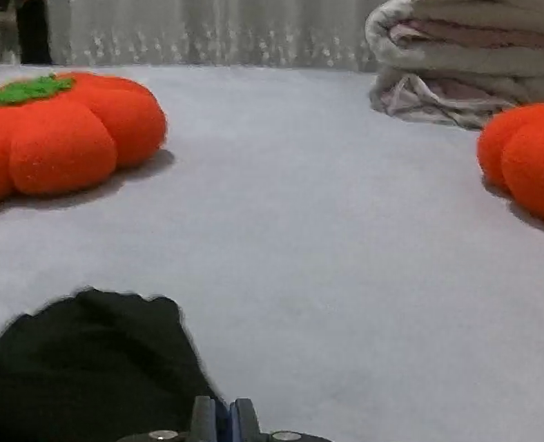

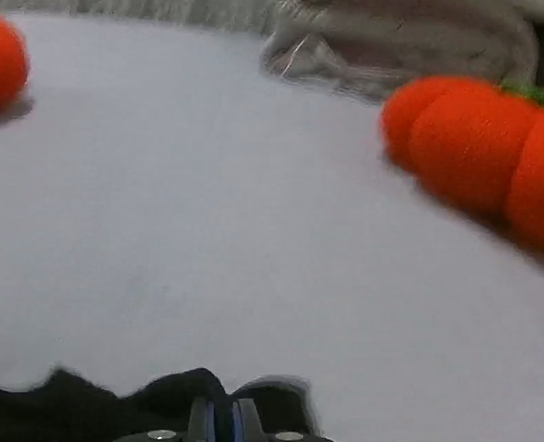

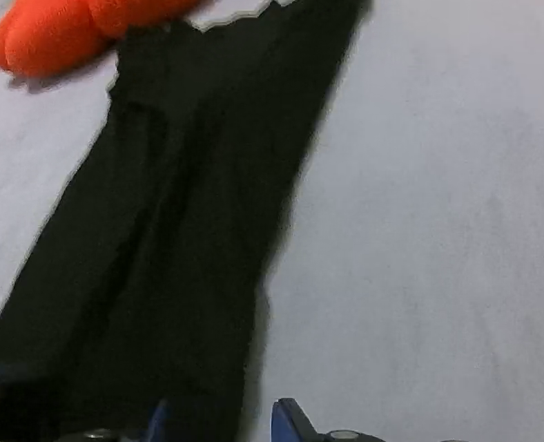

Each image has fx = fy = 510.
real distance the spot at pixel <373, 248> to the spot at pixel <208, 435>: 10.5 cm.
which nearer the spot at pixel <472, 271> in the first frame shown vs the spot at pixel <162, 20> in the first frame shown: The spot at pixel <472, 271> in the first frame shown.
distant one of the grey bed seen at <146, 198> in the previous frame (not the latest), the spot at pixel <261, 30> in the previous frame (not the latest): The spot at pixel <261, 30> in the previous frame (not the latest).
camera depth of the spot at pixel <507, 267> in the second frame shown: 42.9 cm.
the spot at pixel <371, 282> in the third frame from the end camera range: 42.7 cm.
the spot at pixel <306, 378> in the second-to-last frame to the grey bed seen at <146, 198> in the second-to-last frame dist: 21.3 cm.
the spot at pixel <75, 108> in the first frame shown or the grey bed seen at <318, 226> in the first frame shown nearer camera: The grey bed seen at <318, 226> in the first frame shown.
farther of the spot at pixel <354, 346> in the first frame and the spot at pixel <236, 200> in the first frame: The spot at pixel <236, 200> in the first frame.
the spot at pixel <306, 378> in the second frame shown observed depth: 26.3 cm.
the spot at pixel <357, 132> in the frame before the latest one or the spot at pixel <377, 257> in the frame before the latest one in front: The spot at pixel <377, 257> in the frame before the latest one.
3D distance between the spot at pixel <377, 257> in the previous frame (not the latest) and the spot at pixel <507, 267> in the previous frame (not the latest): 13.6 cm.
